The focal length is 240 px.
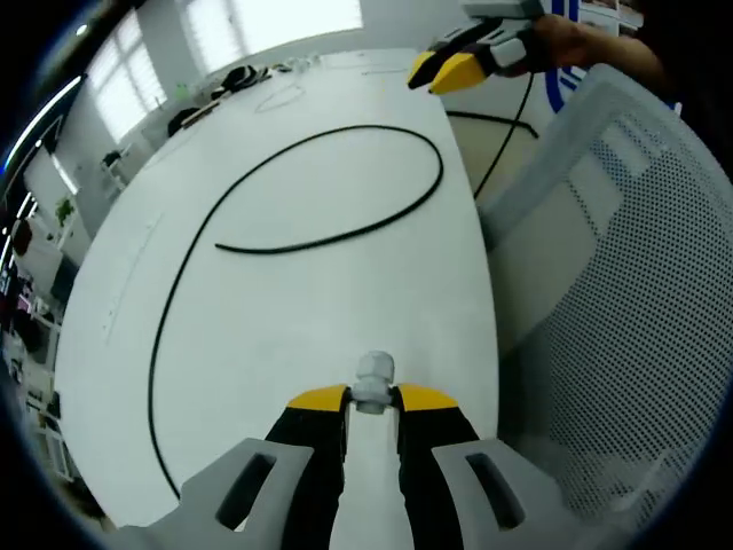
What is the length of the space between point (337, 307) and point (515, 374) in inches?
6.90

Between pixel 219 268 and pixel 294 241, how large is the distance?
10.5cm

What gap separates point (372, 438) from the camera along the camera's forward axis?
0.16 m

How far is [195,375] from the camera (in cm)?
19.2

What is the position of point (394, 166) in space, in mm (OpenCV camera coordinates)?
(33, -153, 312)

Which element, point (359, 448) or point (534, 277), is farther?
point (534, 277)

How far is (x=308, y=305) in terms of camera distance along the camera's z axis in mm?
220

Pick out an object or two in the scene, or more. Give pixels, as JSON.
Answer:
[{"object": "white mesh chair", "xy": [619, 288]}, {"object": "white cable gland", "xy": [373, 378]}]

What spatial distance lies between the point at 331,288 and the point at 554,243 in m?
0.21

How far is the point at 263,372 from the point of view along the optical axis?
191 mm

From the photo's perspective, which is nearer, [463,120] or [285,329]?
[285,329]

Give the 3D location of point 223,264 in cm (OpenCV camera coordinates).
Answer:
(-18.0, -1.5, 25.9)

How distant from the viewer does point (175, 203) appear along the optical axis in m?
0.36

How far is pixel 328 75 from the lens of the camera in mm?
696

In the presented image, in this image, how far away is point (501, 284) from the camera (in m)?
0.22

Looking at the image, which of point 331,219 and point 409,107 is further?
point 409,107

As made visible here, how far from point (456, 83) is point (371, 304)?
0.20 m

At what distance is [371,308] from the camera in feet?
0.70
